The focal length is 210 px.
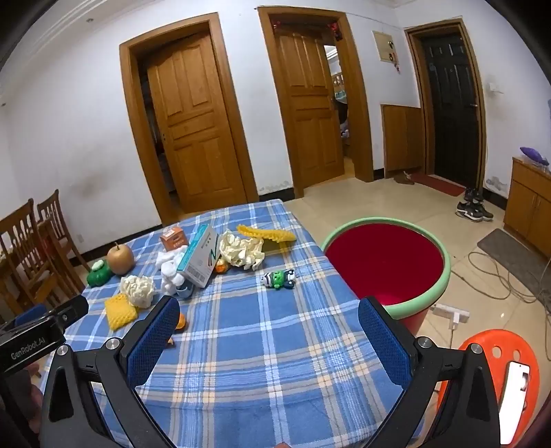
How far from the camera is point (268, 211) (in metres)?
0.524

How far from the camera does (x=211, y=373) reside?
18.6 cm

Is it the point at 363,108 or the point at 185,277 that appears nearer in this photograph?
the point at 185,277

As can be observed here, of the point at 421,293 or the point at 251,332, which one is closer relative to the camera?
the point at 251,332

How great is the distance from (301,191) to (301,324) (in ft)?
6.398

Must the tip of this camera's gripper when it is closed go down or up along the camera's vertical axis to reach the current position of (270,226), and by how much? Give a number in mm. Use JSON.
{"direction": "up", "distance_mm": 56}

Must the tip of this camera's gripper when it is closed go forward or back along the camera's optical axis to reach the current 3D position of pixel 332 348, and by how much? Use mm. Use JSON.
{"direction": "forward", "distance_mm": 63}

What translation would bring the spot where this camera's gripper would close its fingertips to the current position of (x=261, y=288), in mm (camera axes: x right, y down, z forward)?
(-14, 38, 166)

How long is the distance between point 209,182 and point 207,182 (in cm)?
3.4

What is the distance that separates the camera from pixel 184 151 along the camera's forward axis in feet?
6.474

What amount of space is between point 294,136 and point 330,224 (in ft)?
3.027

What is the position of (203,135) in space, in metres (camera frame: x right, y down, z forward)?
(-0.669, -1.000, 1.879)

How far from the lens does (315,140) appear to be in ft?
7.186

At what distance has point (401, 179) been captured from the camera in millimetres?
2015

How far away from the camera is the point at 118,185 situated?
5.257 feet

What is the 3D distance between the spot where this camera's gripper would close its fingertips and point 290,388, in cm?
11.3

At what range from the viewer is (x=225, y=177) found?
6.853ft

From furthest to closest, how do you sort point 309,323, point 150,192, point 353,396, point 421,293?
point 150,192
point 421,293
point 309,323
point 353,396

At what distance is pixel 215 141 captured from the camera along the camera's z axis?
1.903 m

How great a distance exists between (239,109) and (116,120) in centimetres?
114.0

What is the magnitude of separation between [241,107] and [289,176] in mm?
794

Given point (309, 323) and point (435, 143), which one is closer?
point (309, 323)

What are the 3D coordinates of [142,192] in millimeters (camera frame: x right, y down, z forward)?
(-1203, -401, 1701)

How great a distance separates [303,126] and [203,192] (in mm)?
1297

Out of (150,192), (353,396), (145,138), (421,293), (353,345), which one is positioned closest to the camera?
(353,396)

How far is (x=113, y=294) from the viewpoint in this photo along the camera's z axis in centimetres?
33.2

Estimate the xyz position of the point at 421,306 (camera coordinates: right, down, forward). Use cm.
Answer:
(19.7, 9.2, 21.6)
